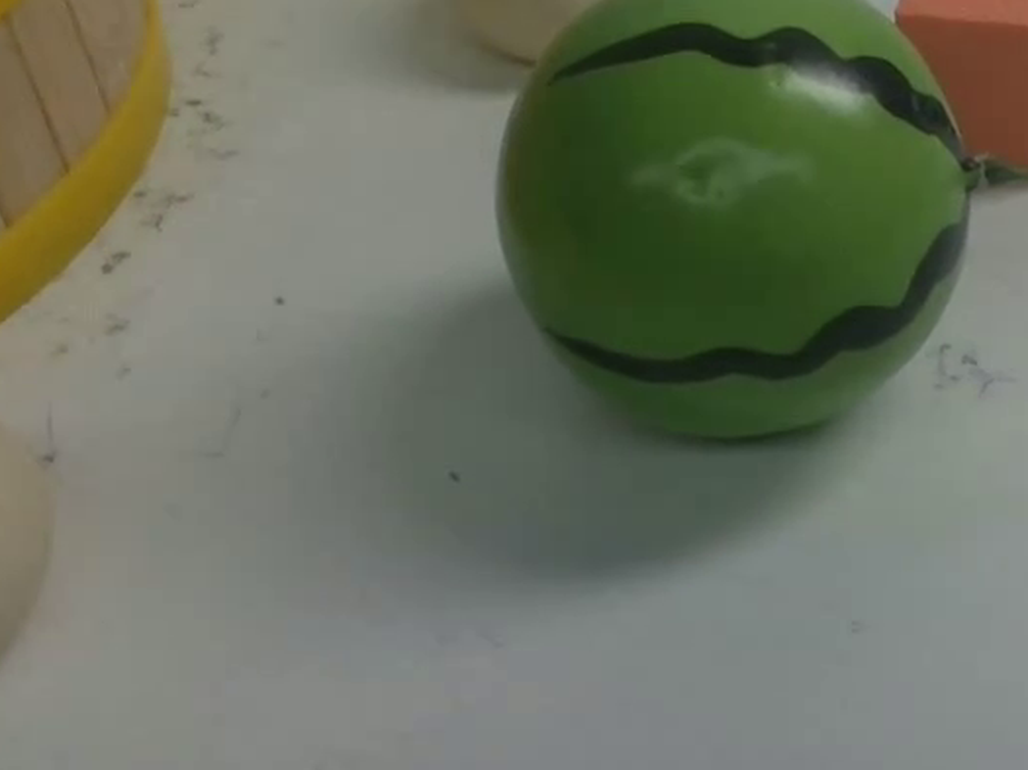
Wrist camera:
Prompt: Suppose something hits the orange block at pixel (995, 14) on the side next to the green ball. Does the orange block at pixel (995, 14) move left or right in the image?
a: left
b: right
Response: b

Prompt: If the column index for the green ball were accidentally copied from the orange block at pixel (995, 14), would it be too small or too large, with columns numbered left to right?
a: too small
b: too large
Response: b

